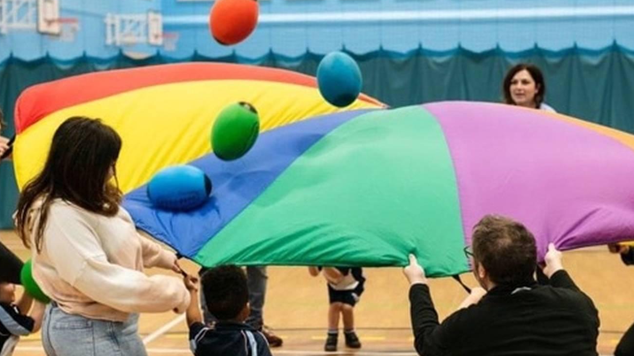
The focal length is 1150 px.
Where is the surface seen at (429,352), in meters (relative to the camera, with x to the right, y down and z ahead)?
(0.32, 0.50, 3.25)

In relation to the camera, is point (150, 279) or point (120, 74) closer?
point (150, 279)

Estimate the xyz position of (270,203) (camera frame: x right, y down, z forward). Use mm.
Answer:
(-169, 94, 4234)

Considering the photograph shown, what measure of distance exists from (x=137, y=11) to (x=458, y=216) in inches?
638

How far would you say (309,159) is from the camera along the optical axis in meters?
4.53

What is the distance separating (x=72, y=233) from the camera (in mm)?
3486

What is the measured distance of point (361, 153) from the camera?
4.44 m

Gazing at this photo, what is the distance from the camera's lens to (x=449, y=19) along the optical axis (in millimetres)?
18400

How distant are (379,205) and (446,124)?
2.41ft

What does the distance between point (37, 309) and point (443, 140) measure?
1692 mm

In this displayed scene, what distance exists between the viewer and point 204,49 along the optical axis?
65.3 ft

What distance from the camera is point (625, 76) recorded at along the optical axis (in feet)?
44.3

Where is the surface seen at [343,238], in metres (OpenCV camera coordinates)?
(0.09, 0.21, 3.94)

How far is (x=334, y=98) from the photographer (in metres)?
4.73

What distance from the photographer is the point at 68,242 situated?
137 inches

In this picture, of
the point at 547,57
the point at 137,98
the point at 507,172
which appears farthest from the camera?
the point at 547,57

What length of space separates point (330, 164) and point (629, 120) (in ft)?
32.2

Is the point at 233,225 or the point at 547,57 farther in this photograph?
the point at 547,57

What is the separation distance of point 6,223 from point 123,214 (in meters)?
11.0

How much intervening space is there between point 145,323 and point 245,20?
3.89 metres

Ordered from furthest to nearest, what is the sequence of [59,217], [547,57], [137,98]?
[547,57] → [137,98] → [59,217]

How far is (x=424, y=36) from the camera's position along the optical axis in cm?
1852
